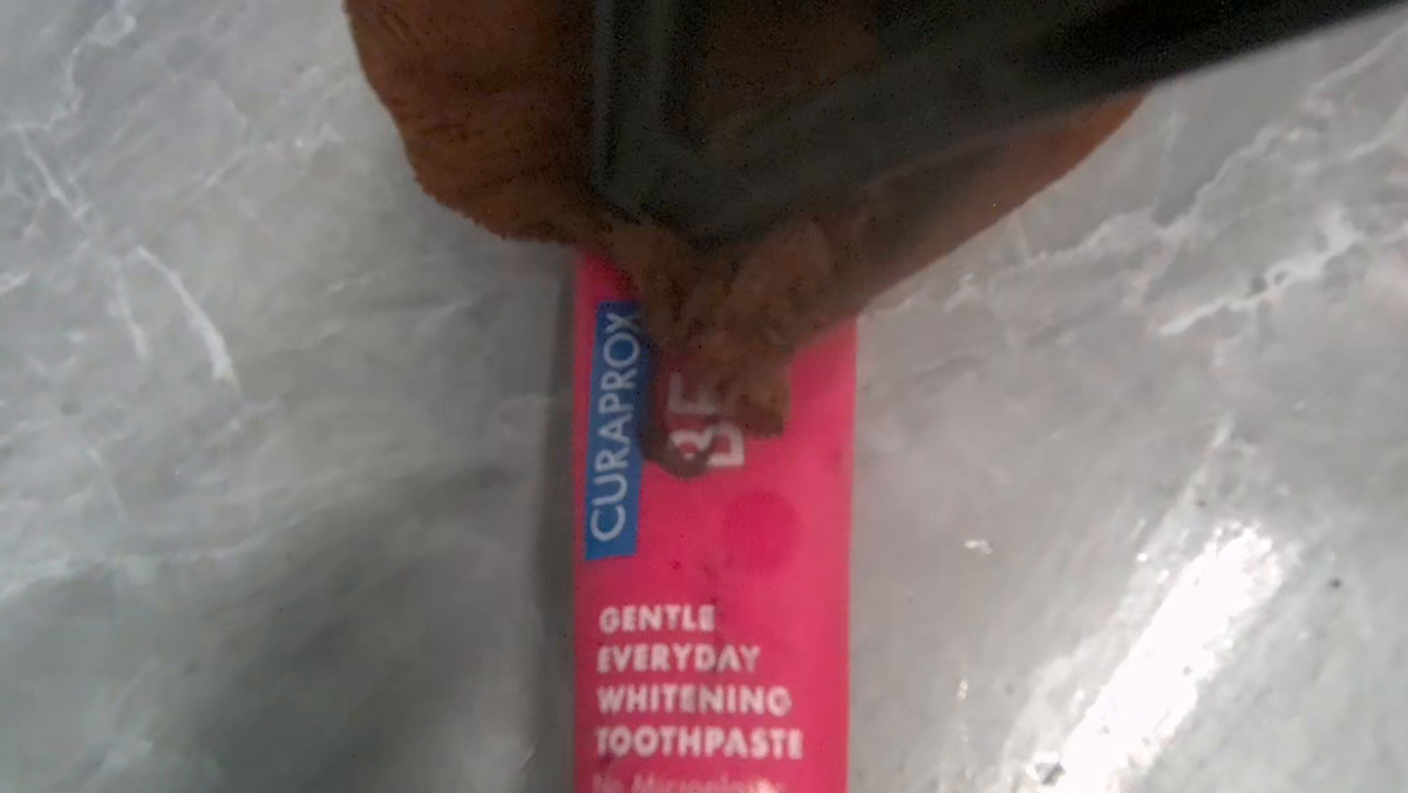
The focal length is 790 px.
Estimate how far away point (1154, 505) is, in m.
0.110
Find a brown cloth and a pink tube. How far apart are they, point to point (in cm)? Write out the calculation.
Brown cloth: pixel (477, 52), depth ≈ 9.1 cm
Pink tube: pixel (712, 561), depth ≈ 9.1 cm
Gap across the image ≈ 6.1 cm
Depth gap = 9.1 − 9.1 = 0.0 cm
Total distance = √(gap across the image² + depth gap²) = √(6.1² + 0.0²) = 6.1 cm
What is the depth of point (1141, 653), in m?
0.107
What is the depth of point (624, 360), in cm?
9.7
